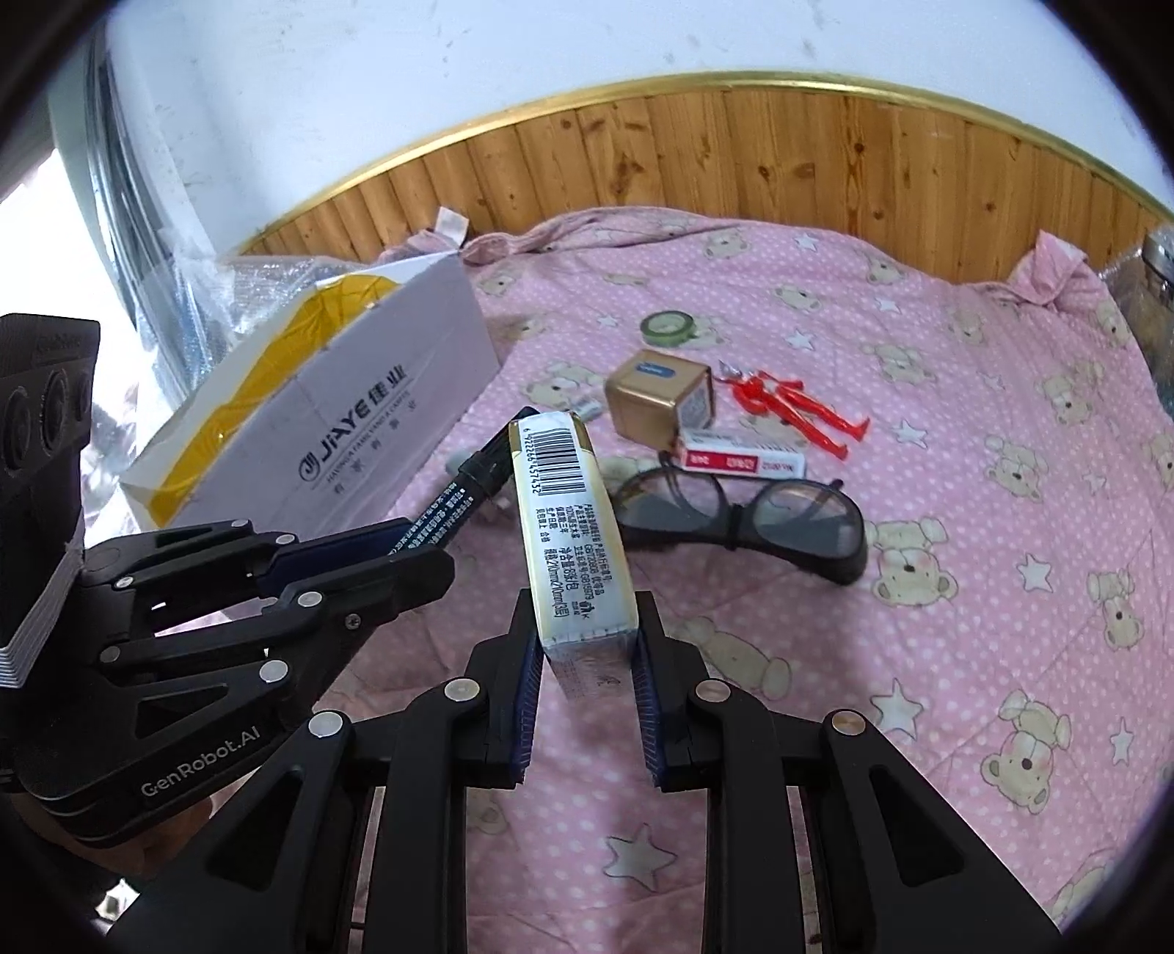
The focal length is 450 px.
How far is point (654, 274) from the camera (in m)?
0.46
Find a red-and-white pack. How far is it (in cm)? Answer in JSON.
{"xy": [706, 452], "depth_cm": 22.9}
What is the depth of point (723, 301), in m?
0.39
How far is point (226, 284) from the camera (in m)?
0.73
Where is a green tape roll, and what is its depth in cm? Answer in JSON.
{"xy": [666, 329], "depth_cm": 37.7}
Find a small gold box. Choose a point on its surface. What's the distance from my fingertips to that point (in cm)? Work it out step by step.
Where the fingertips would meet: at (584, 610), depth ≈ 12.9 cm
Small gold box: at (658, 395), depth ≈ 25.5 cm
Forward = object depth - fingertip depth = 25.5 - 12.9 = 12.6 cm
Right of the fingertips ≈ 4.4 cm
Down from the fingertips ≈ -8.9 cm
Total distance = √(forward² + right² + down²) = √(12.6² + 4.4² + (-8.9)²) = 16.0 cm
